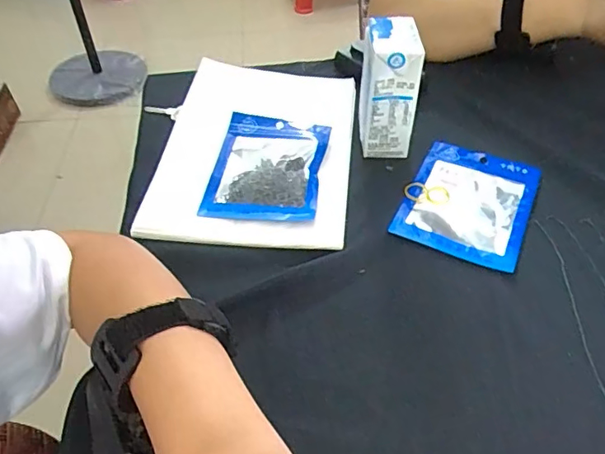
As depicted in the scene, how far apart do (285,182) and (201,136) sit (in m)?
0.169

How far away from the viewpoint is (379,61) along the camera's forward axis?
412 millimetres

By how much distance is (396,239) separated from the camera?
1.338ft

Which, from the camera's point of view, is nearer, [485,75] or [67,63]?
[485,75]

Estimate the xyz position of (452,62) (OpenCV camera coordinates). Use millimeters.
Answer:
(164, -180, 565)

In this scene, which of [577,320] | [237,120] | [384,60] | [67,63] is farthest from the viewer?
[67,63]

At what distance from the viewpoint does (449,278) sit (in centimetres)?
38.4

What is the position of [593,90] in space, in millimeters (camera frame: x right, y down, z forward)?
(295, -138, 523)

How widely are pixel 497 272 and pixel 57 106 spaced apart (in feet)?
6.554

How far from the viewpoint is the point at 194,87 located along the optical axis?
540mm

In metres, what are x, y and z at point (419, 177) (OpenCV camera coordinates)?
(0.104, -0.044, 0.457)

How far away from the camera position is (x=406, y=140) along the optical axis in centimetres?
46.8

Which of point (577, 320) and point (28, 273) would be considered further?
point (577, 320)

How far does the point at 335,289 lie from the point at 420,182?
0.467 feet

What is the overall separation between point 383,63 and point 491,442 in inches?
11.15

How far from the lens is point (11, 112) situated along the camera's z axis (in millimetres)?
1829

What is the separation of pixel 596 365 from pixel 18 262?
353 mm

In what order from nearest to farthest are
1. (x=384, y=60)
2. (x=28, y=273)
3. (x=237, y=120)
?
(x=28, y=273)
(x=384, y=60)
(x=237, y=120)

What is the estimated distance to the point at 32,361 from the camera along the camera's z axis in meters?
0.290

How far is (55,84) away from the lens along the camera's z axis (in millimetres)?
2001

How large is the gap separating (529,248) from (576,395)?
0.398 ft

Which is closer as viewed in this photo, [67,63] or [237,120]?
[237,120]

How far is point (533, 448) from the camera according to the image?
0.973 ft
